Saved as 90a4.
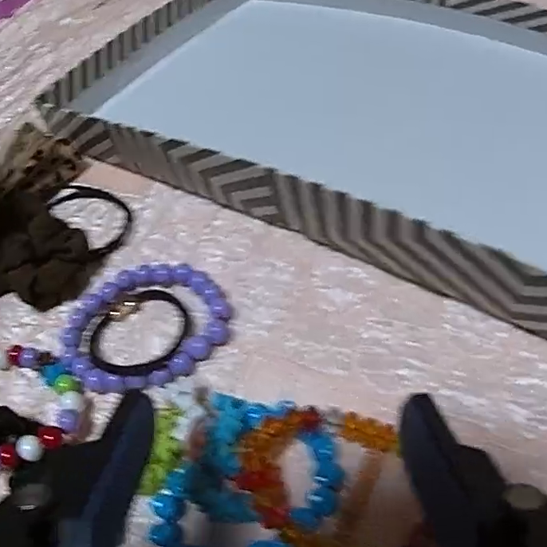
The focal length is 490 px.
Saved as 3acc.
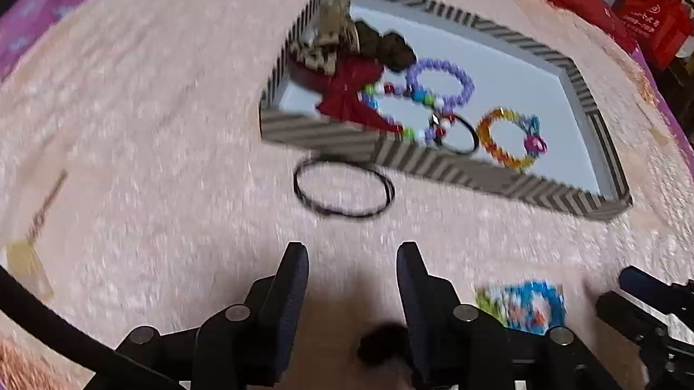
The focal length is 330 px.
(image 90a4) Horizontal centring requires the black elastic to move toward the right.
